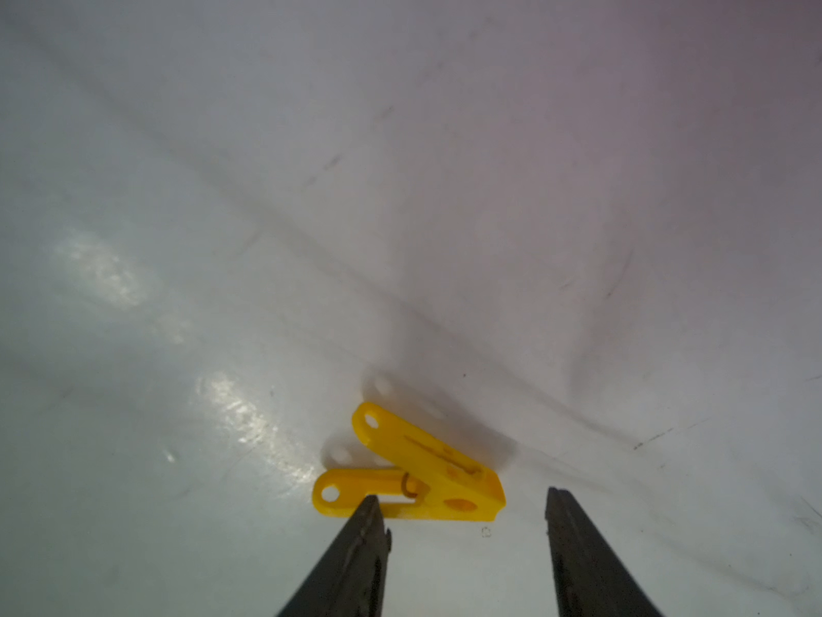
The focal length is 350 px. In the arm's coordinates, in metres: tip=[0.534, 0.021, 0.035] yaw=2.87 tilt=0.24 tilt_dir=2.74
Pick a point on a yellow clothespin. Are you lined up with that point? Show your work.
Yellow clothespin: at (452, 487)
Spot straight below the gripper: (446, 478)
Gap right in the picture ≈ 0.002 m
Gap up in the picture ≈ -0.003 m
Picture right, in the arm's axes = (cos(yaw), sin(yaw)) = (cos(2.87), sin(2.87)) = (-0.963, 0.268)
Picture up, in the arm's axes = (-sin(yaw), cos(yaw)) = (-0.268, -0.963)
Move = gap right · picture right + gap up · picture up = 0.002 · (-0.963, 0.268) + (-0.003) · (-0.268, -0.963) = (-0.001, 0.003) m
New position = tip + move = (0.534, 0.021) + (-0.001, 0.003) = (0.533, 0.024) m
Distance to move = √((-0.001)² + 0.003²) = 0.003 m
Lined up (within 0.02 m)? 0.003 < 0.02, so yes
